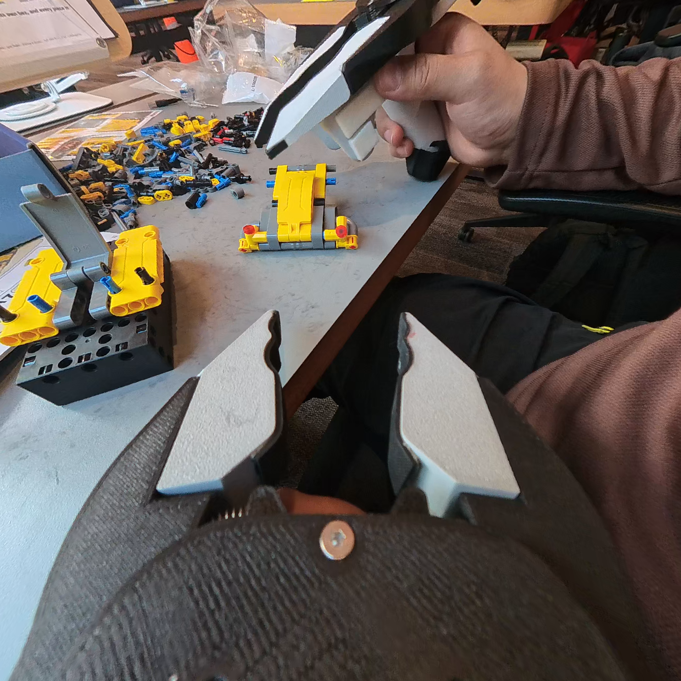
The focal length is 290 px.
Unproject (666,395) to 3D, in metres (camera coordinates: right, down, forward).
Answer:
(0.137, 0.023, 0.120)

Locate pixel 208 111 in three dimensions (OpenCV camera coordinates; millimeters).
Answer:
(-205, -356, 444)

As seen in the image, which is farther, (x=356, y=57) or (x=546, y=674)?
(x=356, y=57)

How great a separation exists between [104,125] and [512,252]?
1348 millimetres

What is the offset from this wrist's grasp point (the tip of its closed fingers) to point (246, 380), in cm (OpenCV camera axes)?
(-2.9, 2.8, -6.3)

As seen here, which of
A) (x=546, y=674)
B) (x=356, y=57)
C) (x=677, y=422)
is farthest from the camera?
(x=356, y=57)

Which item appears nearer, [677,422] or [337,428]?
[677,422]

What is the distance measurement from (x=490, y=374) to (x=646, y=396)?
0.351 feet

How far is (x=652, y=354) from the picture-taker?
0.137 meters

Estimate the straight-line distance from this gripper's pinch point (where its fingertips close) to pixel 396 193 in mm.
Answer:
167

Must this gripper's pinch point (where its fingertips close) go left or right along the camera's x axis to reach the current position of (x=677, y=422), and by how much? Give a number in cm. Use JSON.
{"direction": "right", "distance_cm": 13.1}

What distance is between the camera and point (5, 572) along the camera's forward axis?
0.106 meters

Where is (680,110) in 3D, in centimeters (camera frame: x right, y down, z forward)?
(23.7, -16.0, 19.9)

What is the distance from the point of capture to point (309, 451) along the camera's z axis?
0.794m

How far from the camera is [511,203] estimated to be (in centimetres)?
27.3

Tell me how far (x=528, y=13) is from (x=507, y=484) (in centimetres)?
72.1

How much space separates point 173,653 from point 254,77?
615mm

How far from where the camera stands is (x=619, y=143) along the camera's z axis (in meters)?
0.216

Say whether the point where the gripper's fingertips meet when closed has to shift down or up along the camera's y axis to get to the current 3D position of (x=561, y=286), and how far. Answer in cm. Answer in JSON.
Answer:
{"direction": "up", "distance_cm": 10.7}

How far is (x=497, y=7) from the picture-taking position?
1.512ft

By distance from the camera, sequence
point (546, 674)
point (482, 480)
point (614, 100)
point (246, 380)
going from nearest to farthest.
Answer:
point (546, 674), point (482, 480), point (246, 380), point (614, 100)

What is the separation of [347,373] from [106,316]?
0.568 ft

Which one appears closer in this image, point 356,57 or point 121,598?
point 121,598

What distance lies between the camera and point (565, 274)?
632 millimetres

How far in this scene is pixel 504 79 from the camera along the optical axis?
0.658 feet

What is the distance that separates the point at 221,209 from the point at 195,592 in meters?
0.280

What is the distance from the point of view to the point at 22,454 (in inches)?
5.20
